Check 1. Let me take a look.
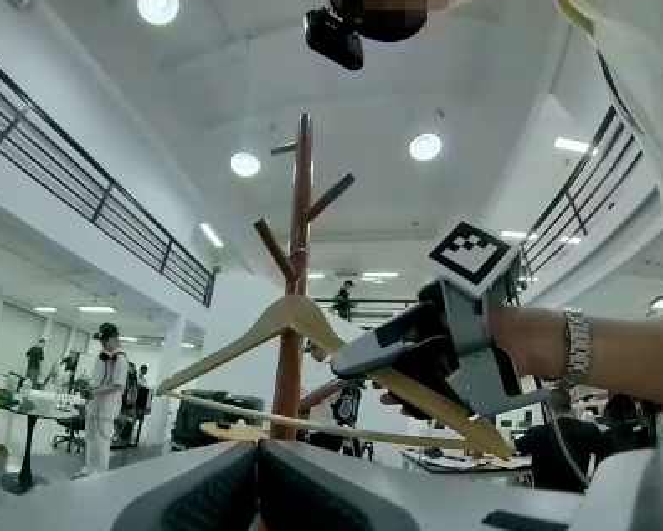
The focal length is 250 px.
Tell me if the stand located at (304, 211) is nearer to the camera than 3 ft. Yes.
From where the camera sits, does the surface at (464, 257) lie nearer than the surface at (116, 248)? Yes.
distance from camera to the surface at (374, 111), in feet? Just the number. 15.8
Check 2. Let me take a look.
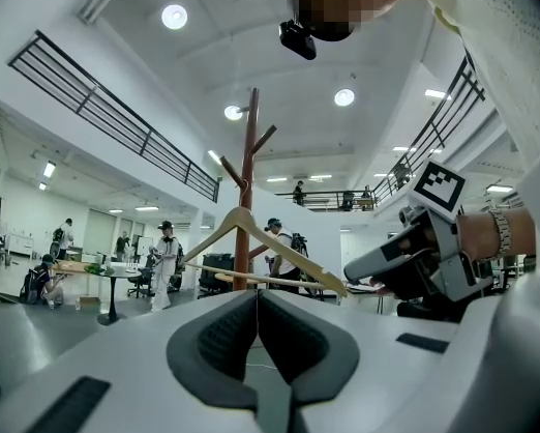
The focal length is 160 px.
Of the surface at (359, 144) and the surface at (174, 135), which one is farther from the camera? surface at (359, 144)
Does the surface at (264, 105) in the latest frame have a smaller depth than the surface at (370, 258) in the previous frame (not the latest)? Yes.
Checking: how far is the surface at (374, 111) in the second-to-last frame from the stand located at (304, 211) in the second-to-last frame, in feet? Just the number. 17.6
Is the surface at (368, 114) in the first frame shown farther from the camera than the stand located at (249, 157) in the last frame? Yes.
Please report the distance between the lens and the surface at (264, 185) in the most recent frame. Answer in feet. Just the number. 31.2
